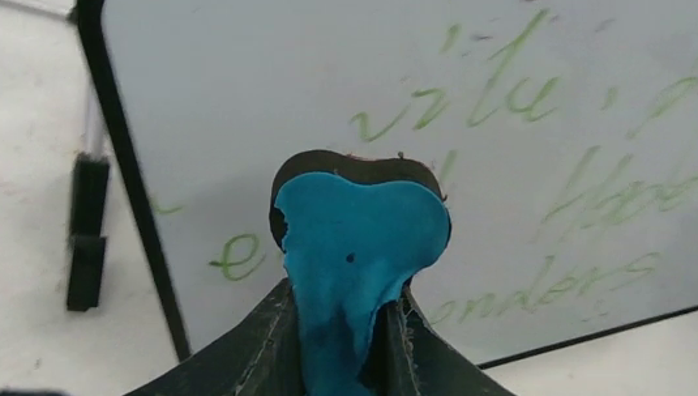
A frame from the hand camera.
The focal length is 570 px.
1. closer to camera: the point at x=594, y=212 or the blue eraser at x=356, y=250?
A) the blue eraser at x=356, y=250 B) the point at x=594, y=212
A
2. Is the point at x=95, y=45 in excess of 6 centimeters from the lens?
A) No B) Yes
B
